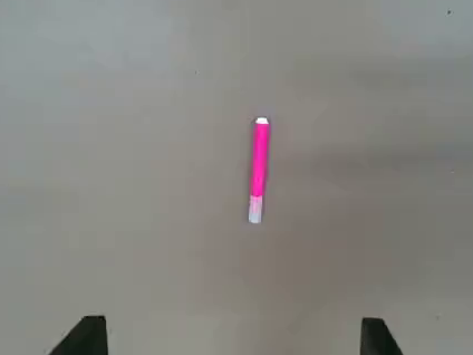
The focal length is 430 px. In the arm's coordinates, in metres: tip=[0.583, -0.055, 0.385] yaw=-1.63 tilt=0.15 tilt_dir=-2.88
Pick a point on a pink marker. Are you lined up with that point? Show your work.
Pink marker: at (261, 132)
Spot straight below the gripper: (243, 141)
Error right in the image ≈ 0.022 m
Error up in the image ≈ 0.011 m
Image right, in the arm's axes = (cos(yaw), sin(yaw)) = (cos(-1.63), sin(-1.63)) = (-0.059, -0.998)
Image up, in the arm's axes = (-sin(yaw), cos(yaw)) = (0.998, -0.059)
Move = error right * image right + error up * image up = 0.022 * (-0.059, -0.998) + 0.011 * (0.998, -0.059) = (0.010, -0.023) m
Target = tip + move = (0.583, -0.055) + (0.010, -0.023) = (0.593, -0.078) m
Length of the move = sqrt(0.010^2 + (-0.023)^2) = 0.025 m
Lined up (within 0.02 m)? 0.025 >= 0.02, so no
